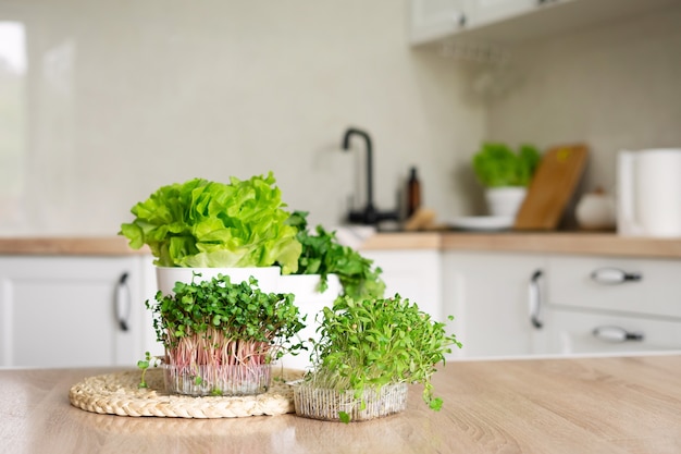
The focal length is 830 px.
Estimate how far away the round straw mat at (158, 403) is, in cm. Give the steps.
Endpoints: (68, 393), (293, 394)
Actual size ≈ 22.0 cm
Apparent size = √((293 - 68)² + (394 - 393)²) = 225 px
Distance from the camera = focal length · actual size / apparent size = 830 · 22.0 / 225 = 81.2 cm
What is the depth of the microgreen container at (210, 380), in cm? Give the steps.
Endpoints: (163, 379), (270, 379)
Actual size ≈ 10.7 cm
Apparent size = 270 - 163 = 107 px
Distance from the camera = focal length · actual size / apparent size = 830 · 10.7 / 107 = 83.0 cm
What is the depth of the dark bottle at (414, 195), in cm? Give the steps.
Endpoints: (413, 166), (412, 215)
Actual size ≈ 20.5 cm
Apparent size = √((413 - 412)² + (215 - 166)²) = 49 px
Distance from the camera = focal length · actual size / apparent size = 830 · 20.5 / 49 = 347.2 cm
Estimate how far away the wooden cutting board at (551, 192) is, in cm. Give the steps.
Endpoints: (572, 144), (534, 229)
Actual size ≈ 35.9 cm
Apparent size = √((572 - 534)² + (229 - 144)²) = 93 px
Distance from the camera = focal length · actual size / apparent size = 830 · 35.9 / 93 = 320.4 cm
